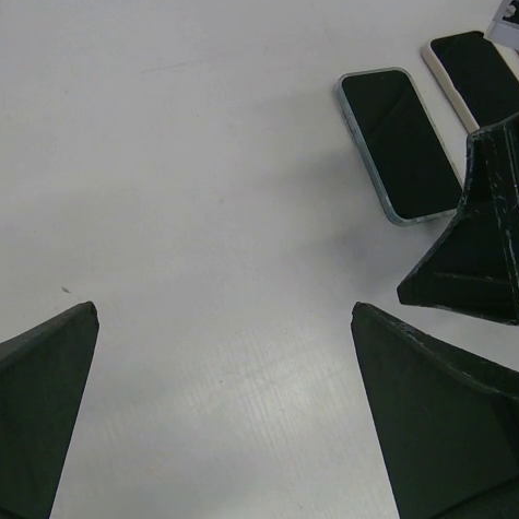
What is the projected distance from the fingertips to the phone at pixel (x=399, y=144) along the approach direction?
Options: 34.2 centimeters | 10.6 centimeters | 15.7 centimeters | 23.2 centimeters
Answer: 23.2 centimeters
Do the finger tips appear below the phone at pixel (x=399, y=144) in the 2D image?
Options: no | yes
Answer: yes
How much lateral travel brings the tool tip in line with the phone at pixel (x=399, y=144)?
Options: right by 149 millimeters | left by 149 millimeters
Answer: right by 149 millimeters
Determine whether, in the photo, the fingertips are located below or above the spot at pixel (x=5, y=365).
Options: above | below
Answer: above
